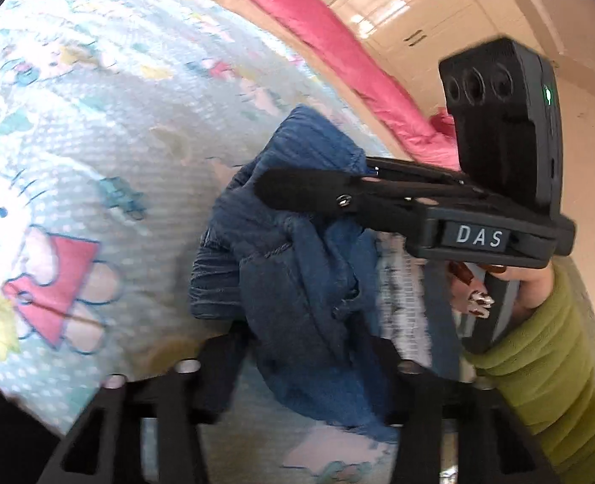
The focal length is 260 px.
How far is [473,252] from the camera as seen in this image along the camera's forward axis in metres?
0.071

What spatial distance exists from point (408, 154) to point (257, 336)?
0.903 m

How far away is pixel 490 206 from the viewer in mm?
74

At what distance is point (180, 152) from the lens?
14.6 cm

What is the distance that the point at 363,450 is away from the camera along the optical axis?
13.4cm

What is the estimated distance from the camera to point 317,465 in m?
0.111

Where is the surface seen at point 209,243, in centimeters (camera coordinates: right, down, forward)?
(-3.7, 0.1, 10.5)

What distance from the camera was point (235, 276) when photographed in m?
0.102

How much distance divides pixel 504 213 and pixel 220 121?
20.2 cm

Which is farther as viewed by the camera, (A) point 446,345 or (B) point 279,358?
(A) point 446,345

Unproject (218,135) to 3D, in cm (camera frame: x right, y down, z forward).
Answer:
(-6.0, -8.1, 18.0)

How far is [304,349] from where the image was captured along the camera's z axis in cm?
9.7

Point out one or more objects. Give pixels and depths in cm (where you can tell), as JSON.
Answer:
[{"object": "light blue cartoon-print bedspread", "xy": [91, 143], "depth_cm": 10.0}, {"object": "white lace band", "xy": [404, 296]}, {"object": "pink quilt", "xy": [345, 59], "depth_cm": 73.7}, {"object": "green sleeve", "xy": [548, 376]}]

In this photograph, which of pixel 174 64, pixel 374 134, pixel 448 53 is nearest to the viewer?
pixel 174 64

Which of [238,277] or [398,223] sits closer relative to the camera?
[398,223]

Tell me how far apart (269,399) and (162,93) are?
0.719 ft

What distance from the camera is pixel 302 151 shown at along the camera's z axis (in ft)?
0.356

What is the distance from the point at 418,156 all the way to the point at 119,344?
0.963m
